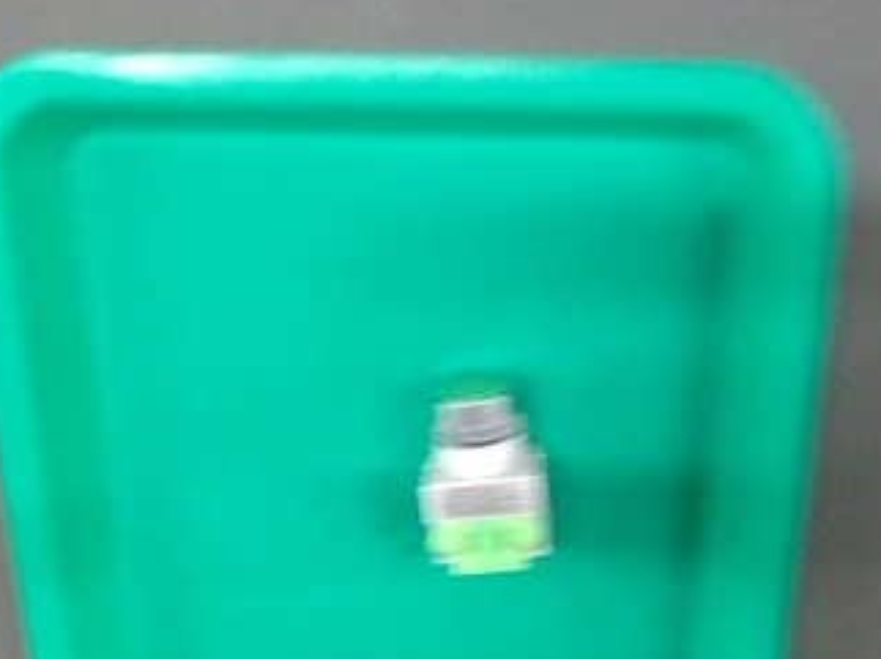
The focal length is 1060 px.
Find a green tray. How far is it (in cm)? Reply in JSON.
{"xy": [244, 255], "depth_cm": 34.8}
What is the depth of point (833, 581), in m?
0.39
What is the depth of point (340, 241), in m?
0.34
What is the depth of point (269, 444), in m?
0.37
